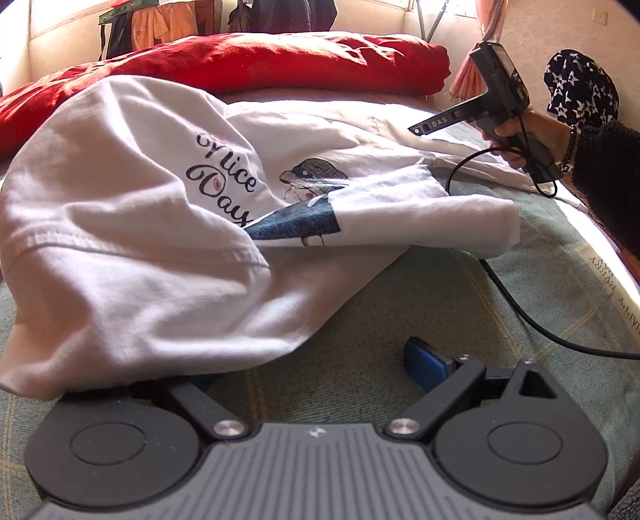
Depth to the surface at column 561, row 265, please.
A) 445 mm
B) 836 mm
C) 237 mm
C) 237 mm
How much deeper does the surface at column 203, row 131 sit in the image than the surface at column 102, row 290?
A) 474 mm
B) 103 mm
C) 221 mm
B) 103 mm
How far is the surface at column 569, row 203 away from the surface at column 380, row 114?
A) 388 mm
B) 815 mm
A) 388 mm
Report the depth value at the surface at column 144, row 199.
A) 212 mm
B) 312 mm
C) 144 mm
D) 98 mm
D) 98 mm
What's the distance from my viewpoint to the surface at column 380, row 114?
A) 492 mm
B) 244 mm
A) 492 mm
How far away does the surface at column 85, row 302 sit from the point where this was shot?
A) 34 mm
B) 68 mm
B) 68 mm
